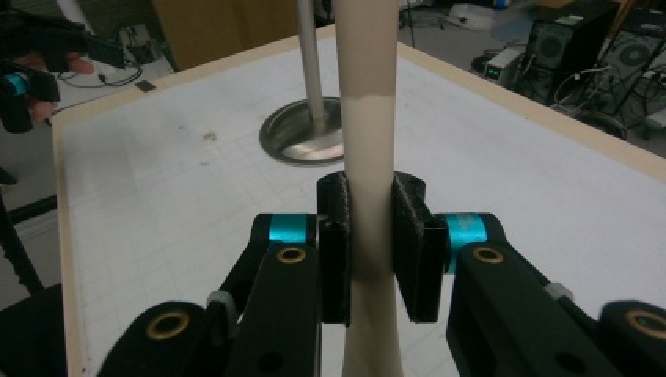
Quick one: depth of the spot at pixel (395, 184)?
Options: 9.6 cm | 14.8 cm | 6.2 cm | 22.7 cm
9.6 cm
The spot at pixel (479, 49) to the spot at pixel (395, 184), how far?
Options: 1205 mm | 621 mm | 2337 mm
2337 mm
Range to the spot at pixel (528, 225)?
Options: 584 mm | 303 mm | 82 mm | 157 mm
303 mm
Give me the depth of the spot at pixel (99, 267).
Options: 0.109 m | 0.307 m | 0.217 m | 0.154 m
0.307 m
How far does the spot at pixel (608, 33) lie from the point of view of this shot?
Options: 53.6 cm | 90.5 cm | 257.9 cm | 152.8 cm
152.8 cm
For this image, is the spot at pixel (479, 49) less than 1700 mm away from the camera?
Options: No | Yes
No
